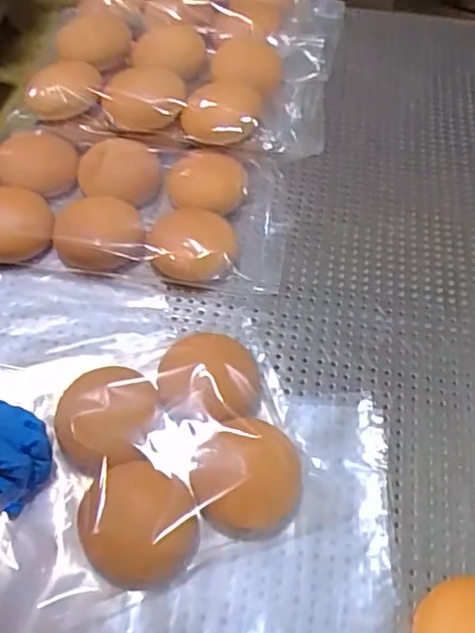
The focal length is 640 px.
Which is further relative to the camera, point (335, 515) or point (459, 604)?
point (335, 515)

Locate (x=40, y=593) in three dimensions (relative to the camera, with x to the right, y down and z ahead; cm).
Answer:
(-16.0, 22.6, 50.9)

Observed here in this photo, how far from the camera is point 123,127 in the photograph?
784 mm

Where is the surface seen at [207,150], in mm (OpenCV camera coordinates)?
(-36, -201, 784)

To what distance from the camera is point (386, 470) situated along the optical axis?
59.7 cm

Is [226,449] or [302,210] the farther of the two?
[302,210]

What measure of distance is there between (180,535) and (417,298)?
1.263ft

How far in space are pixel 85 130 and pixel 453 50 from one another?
59.7 centimetres

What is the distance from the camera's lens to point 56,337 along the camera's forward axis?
655mm

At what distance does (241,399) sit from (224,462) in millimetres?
68

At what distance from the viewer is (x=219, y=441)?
56.0 cm

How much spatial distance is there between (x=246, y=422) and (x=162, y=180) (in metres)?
0.338

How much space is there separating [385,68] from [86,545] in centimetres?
82.5

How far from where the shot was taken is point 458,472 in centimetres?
60.1

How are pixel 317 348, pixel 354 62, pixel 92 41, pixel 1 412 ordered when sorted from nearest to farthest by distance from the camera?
pixel 1 412, pixel 317 348, pixel 92 41, pixel 354 62

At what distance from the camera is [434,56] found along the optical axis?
1012 mm

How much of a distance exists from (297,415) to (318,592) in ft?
0.534

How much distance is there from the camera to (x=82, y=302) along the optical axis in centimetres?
68.7

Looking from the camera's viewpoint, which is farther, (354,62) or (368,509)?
(354,62)

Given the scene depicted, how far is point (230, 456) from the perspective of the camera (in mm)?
552

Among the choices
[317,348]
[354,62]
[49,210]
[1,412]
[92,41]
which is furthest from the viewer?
[354,62]

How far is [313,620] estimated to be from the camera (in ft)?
1.697

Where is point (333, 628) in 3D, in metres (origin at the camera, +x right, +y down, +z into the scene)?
(0.079, 0.257, 0.514)
